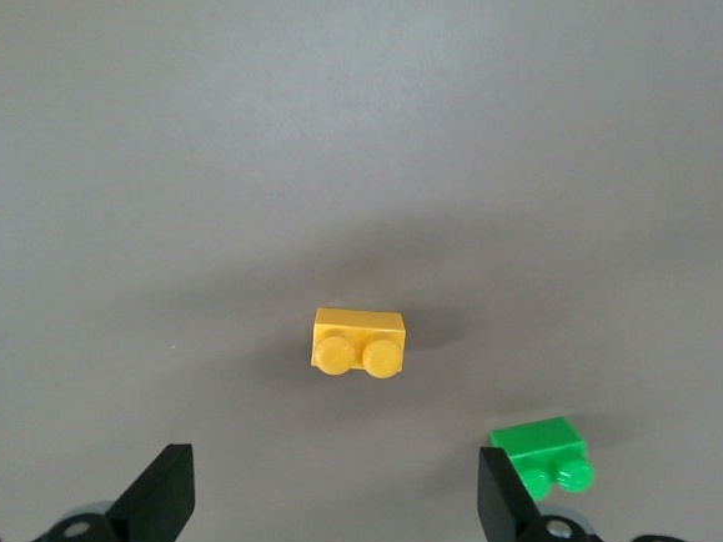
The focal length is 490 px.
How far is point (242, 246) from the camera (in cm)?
34.4
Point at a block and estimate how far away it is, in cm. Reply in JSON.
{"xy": [352, 339], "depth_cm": 32.4}
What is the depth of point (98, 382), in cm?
36.1
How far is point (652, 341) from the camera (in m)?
0.379
